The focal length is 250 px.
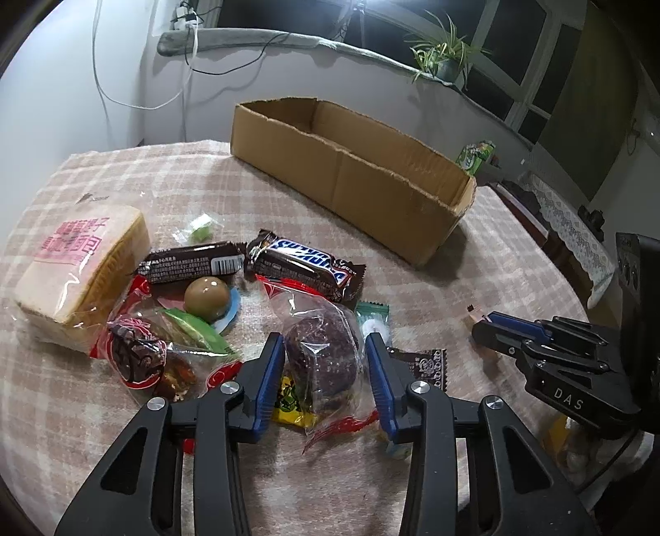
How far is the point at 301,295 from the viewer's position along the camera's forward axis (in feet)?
0.41

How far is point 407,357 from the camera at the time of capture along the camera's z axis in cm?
13.7

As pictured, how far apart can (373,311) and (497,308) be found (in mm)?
145

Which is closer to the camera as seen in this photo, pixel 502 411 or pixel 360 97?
pixel 502 411

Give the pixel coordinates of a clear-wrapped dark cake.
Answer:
(322, 355)

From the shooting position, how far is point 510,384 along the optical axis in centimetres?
15.2

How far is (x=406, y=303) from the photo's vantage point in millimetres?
182

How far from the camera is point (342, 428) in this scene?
9.7 cm

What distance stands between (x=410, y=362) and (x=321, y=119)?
360 mm

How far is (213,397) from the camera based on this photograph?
0.07 metres

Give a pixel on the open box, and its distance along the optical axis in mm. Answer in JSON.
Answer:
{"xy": [351, 173], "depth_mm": 192}

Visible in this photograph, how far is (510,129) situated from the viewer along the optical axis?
2.441 feet

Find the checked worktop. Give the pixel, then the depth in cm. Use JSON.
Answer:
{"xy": [124, 186], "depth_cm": 18.9}

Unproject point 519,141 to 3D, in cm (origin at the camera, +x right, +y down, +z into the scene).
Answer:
(89.7, -61.5, 79.1)

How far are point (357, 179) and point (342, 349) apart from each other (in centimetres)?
14.0

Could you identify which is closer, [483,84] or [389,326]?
[389,326]

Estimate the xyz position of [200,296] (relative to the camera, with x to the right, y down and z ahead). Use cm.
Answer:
(-6.8, 1.2, 12.7)

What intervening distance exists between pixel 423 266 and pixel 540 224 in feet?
3.07

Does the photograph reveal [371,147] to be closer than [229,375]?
No

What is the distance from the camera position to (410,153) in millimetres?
305
